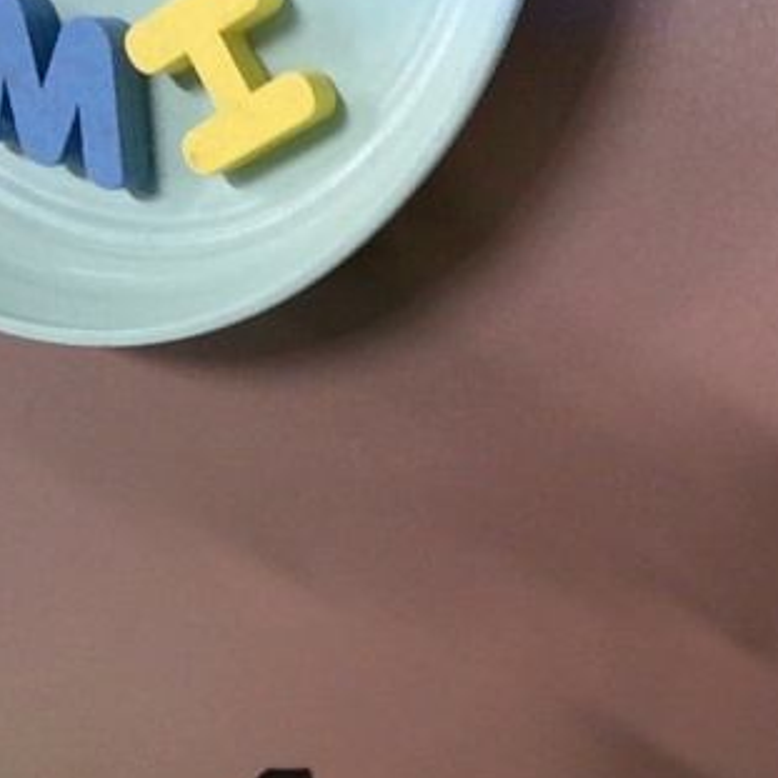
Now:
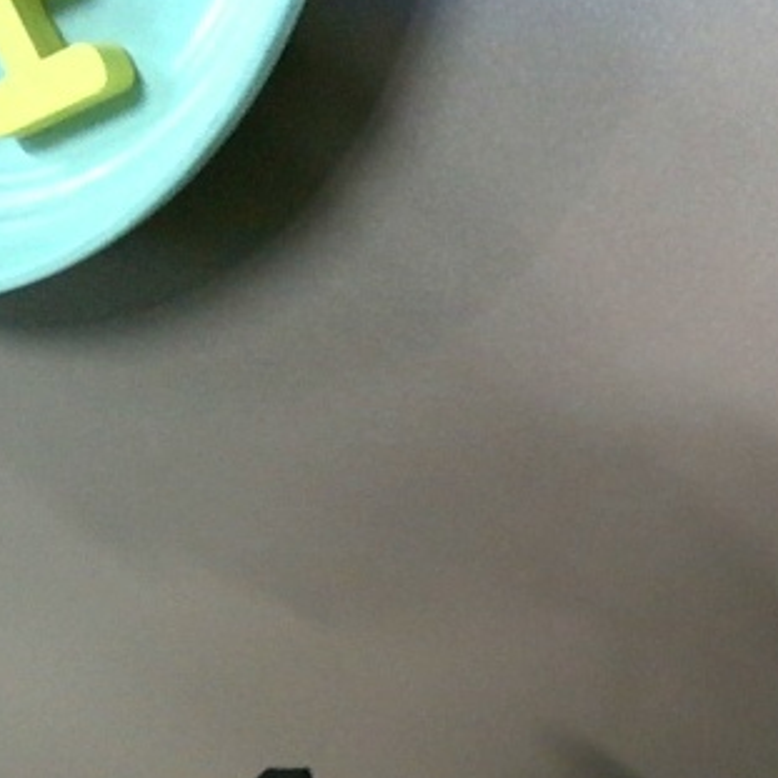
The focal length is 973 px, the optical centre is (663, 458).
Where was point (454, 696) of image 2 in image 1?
[665, 708]
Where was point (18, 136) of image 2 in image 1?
[226, 171]
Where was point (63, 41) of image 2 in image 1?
[267, 73]
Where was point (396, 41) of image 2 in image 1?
[597, 44]
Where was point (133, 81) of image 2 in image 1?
[336, 106]
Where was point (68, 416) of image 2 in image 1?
[272, 444]
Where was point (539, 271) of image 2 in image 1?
[750, 269]
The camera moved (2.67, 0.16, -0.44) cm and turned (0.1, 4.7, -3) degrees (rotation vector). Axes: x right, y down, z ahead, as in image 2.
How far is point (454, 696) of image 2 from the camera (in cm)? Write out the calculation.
In image 1: (665, 708)
Lens distortion: small
Without the rotation = (665, 708) rotated by (-0.1, -4.7, 3) degrees = (572, 708)
Shift in x = 572 - 454 = 118 px
Pixels from centre = 572 - 663 = -91 px
Depth = (focal length * move right - pixels from centre * move ahead) / shift = (973 * 2.67 - (-91) * (-0.44)) / 118 = (2597.91 - 40.04) / 118 = 2557.87 / 118 = 21.7 cm
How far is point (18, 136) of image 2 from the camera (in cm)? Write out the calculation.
In image 1: (226, 171)
Lens distortion: too large to triangulate
Estimated depth ≈ 18.6 cm
